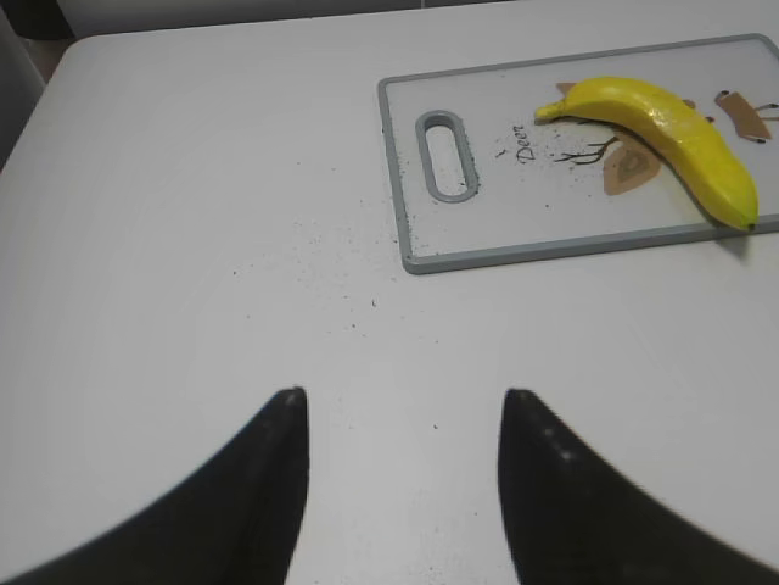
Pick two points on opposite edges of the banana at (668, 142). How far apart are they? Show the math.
Physical size ≈ 16.2 cm
Opposite edges: (571, 89), (756, 190)
Apparent size = √((756 - 571)² + (190 - 89)²) = 211 px
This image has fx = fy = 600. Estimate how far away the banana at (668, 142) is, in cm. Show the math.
Depth = focal length × physical size / apparent size = 600 × 16.2 / 211 = 46.1 cm
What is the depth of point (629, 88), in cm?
47.2
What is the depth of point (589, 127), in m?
0.498
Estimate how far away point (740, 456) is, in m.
0.332
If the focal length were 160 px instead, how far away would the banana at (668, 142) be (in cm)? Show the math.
Depth = focal length × physical size / apparent size = 160 × 16.2 / 211 = 12.3 cm
